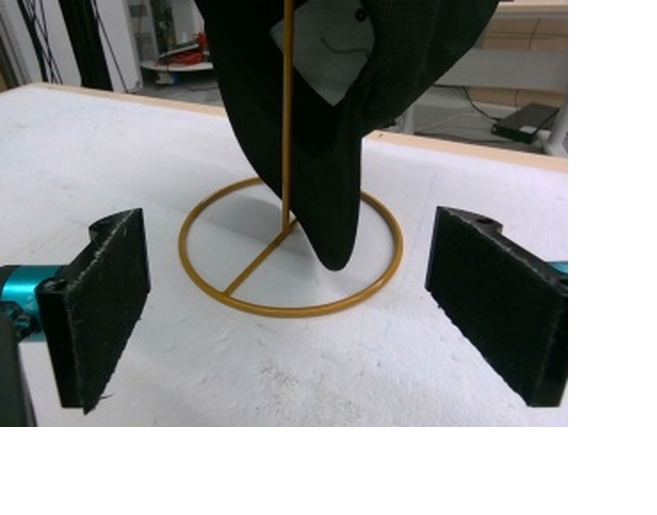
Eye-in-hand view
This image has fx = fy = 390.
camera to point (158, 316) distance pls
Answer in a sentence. I'd estimate 0.220 meters.
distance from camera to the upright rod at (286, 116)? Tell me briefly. Roughly 0.220 meters.
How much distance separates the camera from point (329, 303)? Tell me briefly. Estimated at 0.229 meters.
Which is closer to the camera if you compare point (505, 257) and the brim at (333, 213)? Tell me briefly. Point (505, 257), I think.
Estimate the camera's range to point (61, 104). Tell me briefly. Around 0.543 meters.
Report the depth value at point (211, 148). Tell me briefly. Maybe 0.405 meters.
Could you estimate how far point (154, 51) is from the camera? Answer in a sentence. It's 2.818 meters away.
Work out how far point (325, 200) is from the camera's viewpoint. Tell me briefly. 0.211 meters or so.
